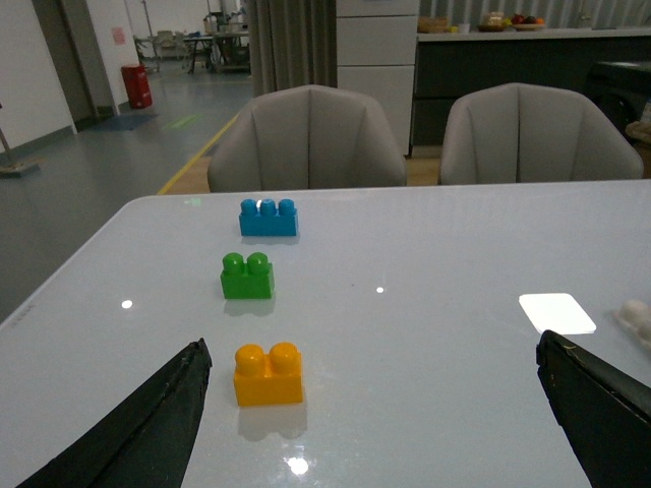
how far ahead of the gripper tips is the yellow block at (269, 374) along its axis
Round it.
19 centimetres
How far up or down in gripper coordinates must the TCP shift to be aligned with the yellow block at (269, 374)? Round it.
Down: 22 centimetres
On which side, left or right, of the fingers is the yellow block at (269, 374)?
Left
